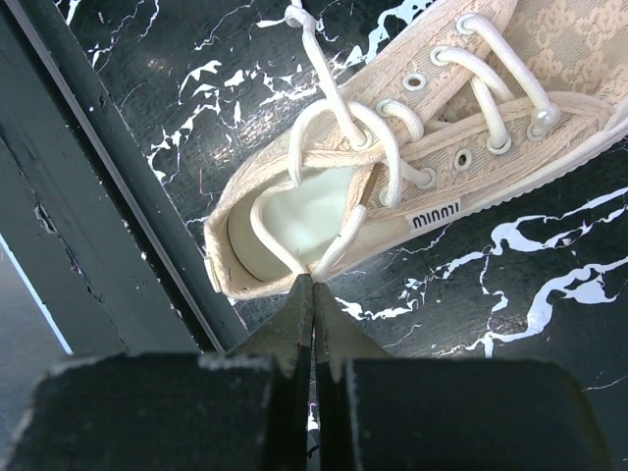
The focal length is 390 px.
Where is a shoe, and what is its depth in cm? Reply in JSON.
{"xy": [494, 95], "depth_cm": 14.8}
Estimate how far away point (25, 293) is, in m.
0.330
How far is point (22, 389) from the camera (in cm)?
35.8
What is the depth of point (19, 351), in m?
0.348
